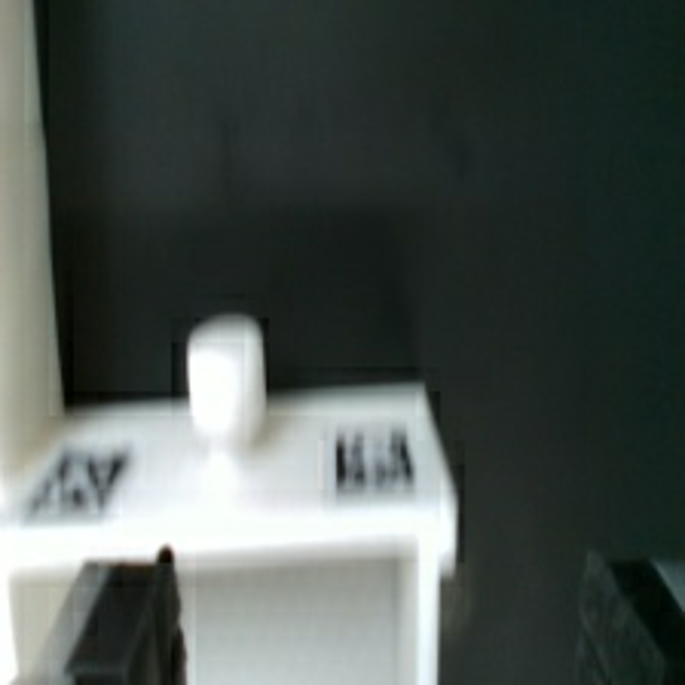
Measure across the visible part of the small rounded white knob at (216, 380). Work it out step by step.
Physical size ≈ 1.9 cm
Edge pixels: (188, 380), (264, 380)
Size in the image = 264 − 188 = 76 px
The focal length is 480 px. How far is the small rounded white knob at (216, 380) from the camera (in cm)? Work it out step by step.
Distance from the camera = focal length × physical size / size in the image = 480 × 1.9 / 76 = 12.0 cm
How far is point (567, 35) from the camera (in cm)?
13.5
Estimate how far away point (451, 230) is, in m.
0.144
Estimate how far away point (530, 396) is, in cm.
15.4
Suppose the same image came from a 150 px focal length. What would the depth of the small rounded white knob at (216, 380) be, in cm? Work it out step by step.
Distance from the camera = focal length × physical size / size in the image = 150 × 1.9 / 76 = 3.8 cm
